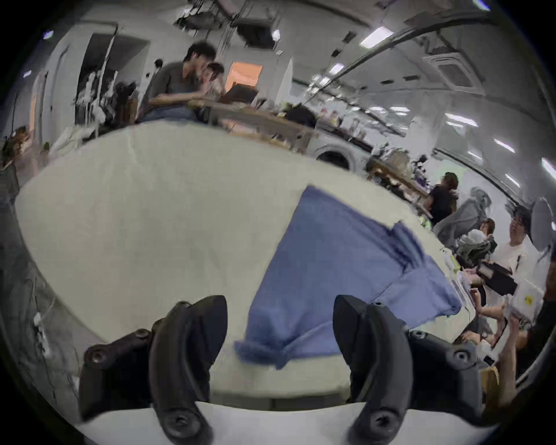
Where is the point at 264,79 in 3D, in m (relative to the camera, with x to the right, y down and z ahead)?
(-0.469, -4.916, 4.244)

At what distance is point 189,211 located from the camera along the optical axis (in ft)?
0.830

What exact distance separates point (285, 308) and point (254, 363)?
7.5 cm

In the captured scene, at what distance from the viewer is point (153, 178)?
0.928 ft

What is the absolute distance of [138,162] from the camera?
0.308m

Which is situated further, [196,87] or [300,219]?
[196,87]

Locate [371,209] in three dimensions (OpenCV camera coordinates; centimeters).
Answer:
(37.4, -5.5, 59.3)

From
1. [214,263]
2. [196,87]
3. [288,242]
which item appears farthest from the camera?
[196,87]

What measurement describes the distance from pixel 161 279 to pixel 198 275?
0.046 metres

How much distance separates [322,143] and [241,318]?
4.684 feet

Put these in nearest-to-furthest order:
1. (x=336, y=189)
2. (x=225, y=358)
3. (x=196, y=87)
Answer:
1. (x=225, y=358)
2. (x=336, y=189)
3. (x=196, y=87)

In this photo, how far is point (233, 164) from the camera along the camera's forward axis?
1.552ft

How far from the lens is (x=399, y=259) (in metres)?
0.349

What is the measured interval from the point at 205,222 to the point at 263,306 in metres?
0.157

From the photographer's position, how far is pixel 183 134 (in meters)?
0.595

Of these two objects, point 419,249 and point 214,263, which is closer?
point 214,263

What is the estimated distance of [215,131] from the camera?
818 mm

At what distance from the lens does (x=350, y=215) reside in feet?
1.450

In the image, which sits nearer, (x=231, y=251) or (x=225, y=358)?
(x=225, y=358)

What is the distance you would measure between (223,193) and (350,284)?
0.296 meters

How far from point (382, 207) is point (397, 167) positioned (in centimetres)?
108.2

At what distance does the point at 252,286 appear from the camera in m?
0.193

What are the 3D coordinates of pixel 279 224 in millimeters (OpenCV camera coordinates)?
(1, 4, 309)
